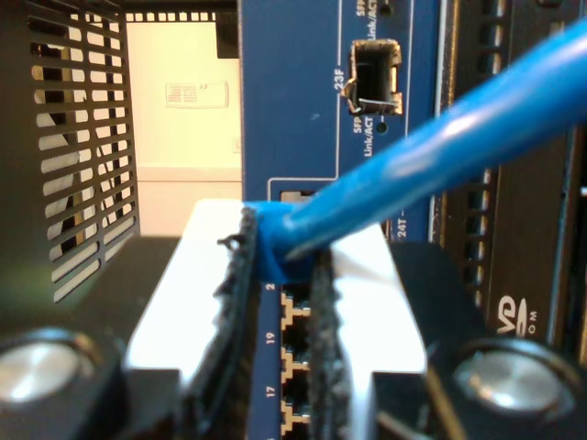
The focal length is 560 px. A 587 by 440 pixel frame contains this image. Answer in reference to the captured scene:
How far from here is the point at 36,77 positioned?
347 mm

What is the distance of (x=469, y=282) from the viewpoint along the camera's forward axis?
0.420ft

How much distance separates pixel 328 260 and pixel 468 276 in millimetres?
52

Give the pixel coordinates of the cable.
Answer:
[440,137]

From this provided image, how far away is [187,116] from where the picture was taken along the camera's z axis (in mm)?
2706

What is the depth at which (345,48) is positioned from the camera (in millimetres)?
127

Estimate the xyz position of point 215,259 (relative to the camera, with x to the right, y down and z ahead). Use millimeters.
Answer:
(-13, 7, 88)

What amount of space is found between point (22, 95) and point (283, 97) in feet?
0.856

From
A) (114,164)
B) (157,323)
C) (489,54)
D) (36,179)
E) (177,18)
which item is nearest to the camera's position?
(157,323)

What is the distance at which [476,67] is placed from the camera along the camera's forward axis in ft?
0.389

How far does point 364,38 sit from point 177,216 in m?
2.913

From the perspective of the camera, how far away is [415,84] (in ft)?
0.420

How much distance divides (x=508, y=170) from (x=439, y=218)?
0.059 feet

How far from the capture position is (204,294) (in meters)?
0.078

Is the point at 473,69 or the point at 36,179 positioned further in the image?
the point at 36,179

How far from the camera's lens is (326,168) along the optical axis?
13.4 centimetres

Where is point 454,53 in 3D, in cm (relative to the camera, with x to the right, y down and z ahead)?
(3.2, -3.5, 11.8)

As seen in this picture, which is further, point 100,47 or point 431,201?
point 100,47
